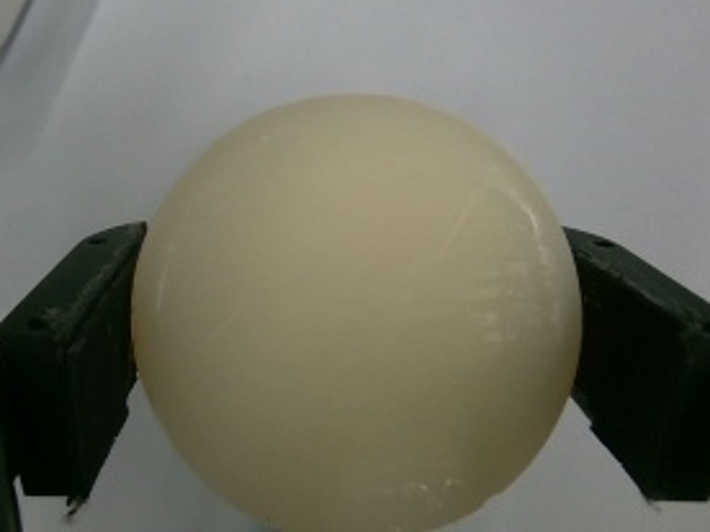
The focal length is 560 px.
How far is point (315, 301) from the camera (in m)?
0.075
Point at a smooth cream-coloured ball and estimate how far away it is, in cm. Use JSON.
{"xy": [358, 299], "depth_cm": 7.5}
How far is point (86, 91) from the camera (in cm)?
14.4
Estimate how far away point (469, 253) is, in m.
0.075
